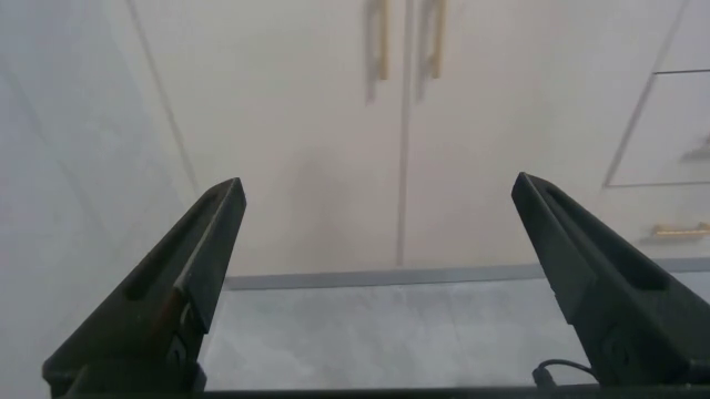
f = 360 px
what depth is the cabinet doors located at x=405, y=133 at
636 millimetres

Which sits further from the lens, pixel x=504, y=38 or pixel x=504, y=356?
Pixel x=504, y=356

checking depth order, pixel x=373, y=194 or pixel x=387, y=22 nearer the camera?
Pixel x=387, y=22

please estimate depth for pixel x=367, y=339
818 millimetres

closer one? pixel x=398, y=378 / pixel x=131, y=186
Pixel x=131, y=186

